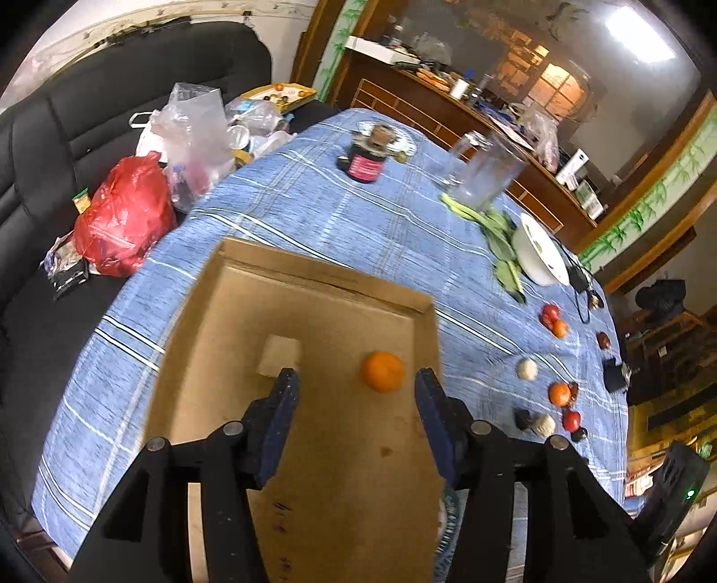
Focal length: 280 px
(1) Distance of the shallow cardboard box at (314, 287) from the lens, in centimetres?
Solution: 25.0 centimetres
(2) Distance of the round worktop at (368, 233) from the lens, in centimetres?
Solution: 29.7 centimetres
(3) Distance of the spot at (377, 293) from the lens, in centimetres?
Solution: 25.2 centimetres
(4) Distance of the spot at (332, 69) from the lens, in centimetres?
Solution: 98.3 centimetres
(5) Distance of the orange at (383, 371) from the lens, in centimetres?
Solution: 21.3 centimetres
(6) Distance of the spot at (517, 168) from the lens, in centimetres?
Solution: 34.2 centimetres
